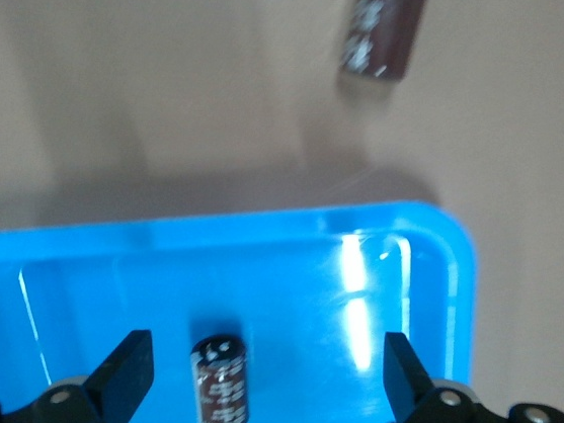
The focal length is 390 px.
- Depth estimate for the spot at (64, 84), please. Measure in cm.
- 19.3 cm.
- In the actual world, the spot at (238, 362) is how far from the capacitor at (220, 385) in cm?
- 1.4 cm.
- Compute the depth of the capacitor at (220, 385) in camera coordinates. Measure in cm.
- 20.5 cm.
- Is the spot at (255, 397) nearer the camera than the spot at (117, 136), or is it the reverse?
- The spot at (117, 136).
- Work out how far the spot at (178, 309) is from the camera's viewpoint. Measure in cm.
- 22.3 cm.
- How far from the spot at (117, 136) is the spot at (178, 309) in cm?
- 9.9 cm.
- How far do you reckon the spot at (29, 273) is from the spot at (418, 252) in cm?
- 20.7 cm.
